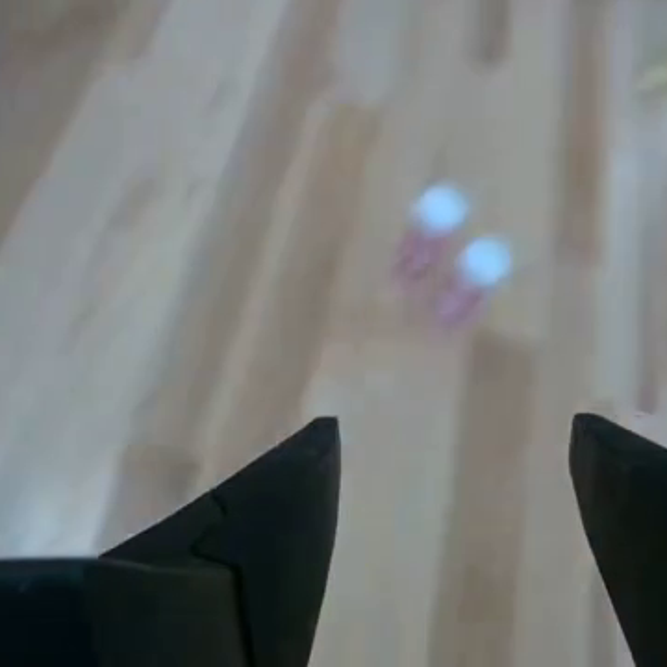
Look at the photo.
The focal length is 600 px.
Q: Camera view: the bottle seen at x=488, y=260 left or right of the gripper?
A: Right
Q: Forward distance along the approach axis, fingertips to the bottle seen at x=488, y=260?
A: 0.218 meters
